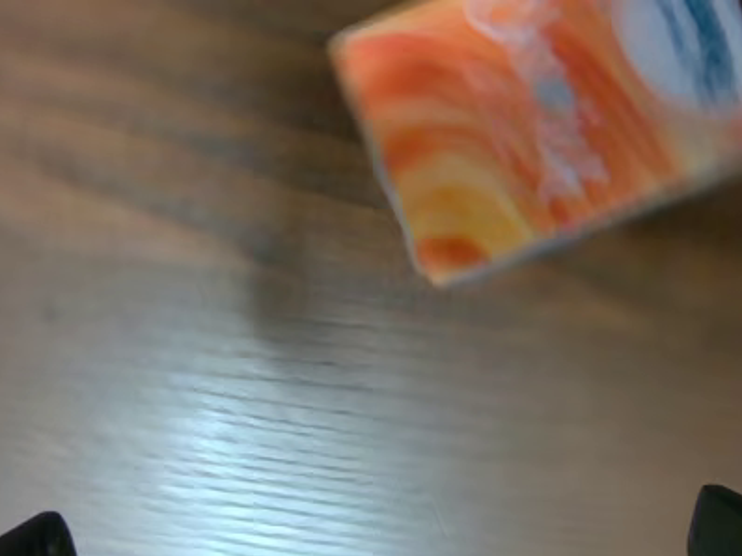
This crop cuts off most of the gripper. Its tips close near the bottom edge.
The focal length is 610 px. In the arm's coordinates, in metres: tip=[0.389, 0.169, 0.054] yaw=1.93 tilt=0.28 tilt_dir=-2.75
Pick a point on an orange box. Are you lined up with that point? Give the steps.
Orange box: at (550, 120)
Where the gripper would land: (370, 433)
Gap right in the image ≈ 0.034 m
Gap up in the image ≈ 0.071 m
Image right, in the arm's axes = (cos(yaw), sin(yaw)) = (cos(1.93), sin(1.93)) = (-0.352, 0.936)
Image up, in the arm's axes = (-sin(yaw), cos(yaw)) = (-0.936, -0.352)
Move = gap right · image right + gap up · image up = 0.034 · (-0.352, 0.936) + 0.071 · (-0.936, -0.352) = (-0.078, 0.007) m
New position = tip + move = (0.389, 0.169) + (-0.078, 0.007) = (0.311, 0.176) m
Length of the move = √((-0.078)² + 0.007²) = 0.078 m
Lined up (within 0.02 m)? 0.078 ≥ 0.02, so no
